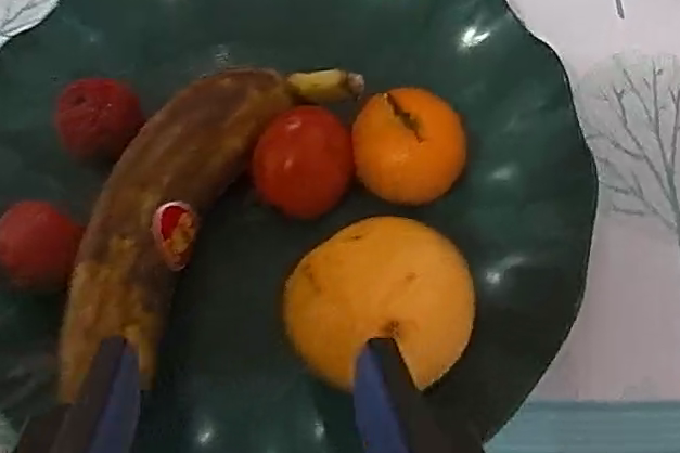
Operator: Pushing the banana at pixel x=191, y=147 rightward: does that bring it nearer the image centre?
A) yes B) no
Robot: A
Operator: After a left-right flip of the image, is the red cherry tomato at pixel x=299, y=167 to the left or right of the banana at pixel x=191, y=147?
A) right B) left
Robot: B
